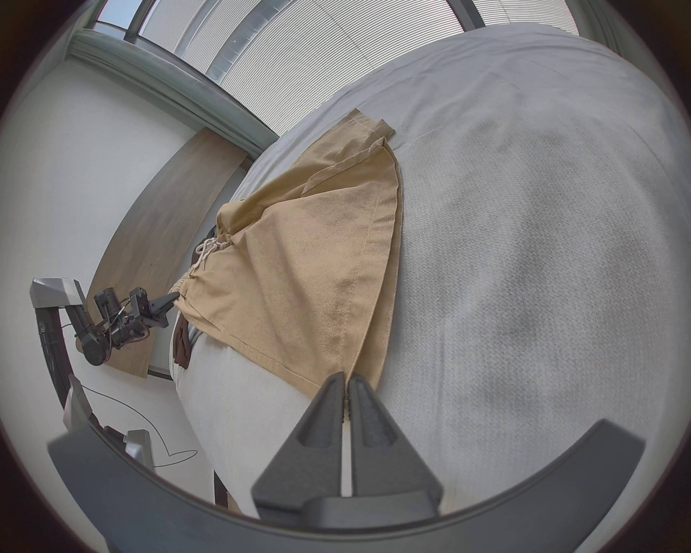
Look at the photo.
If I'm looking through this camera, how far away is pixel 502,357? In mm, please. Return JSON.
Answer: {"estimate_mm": 68}
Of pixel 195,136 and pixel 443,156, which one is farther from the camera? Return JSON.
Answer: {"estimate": "pixel 195,136"}
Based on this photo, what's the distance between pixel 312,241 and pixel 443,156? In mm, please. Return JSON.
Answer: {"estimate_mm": 137}
